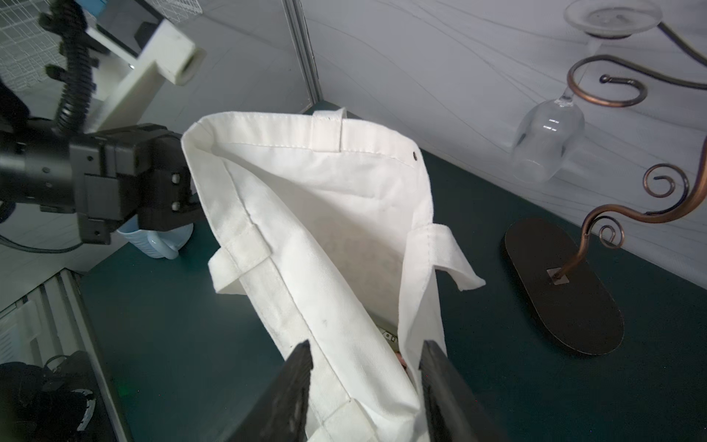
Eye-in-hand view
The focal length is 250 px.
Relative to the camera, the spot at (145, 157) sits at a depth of 0.16 metres.
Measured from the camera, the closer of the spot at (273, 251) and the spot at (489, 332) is the spot at (273, 251).
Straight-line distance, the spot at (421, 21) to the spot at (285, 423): 0.57 metres.
